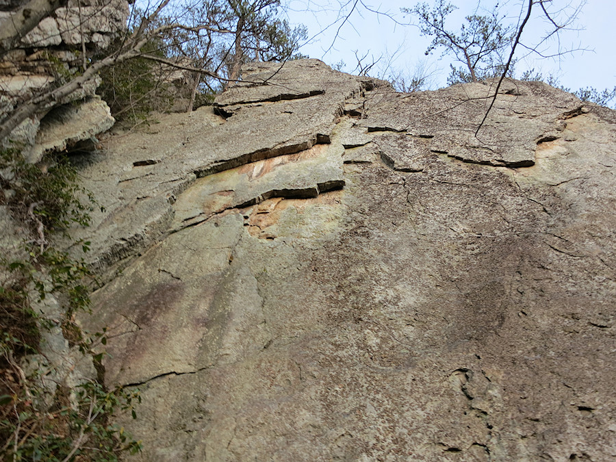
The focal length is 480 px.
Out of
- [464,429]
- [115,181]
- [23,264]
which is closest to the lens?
[464,429]

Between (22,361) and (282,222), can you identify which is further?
(282,222)

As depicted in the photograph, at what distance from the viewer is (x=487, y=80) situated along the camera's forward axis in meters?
7.20

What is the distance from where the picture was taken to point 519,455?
2650mm

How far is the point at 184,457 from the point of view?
2992 millimetres

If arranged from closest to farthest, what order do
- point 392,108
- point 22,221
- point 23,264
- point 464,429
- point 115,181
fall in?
point 464,429 < point 23,264 < point 22,221 < point 115,181 < point 392,108

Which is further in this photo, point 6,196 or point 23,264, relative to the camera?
point 6,196

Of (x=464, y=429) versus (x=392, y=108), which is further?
(x=392, y=108)

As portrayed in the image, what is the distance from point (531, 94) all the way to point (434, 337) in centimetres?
449

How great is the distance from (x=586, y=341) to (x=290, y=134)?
377 centimetres

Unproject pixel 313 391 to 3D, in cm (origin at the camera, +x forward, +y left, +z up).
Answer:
(321, -4, -107)

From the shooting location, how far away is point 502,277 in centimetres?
376

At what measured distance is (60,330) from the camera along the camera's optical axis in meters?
3.68

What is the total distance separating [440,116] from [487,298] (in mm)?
3082

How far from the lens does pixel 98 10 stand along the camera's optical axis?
5.46 metres

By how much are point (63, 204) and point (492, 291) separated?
4.08 m

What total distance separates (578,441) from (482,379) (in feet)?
1.99

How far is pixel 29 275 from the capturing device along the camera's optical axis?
3.81 metres

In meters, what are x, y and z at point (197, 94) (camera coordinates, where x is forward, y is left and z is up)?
(8.57, 1.97, 2.44)

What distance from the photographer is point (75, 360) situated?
3592 mm

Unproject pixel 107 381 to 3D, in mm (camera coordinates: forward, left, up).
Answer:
(3582, 1494, -1120)

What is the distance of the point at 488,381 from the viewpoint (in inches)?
120

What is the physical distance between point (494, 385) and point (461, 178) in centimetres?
242
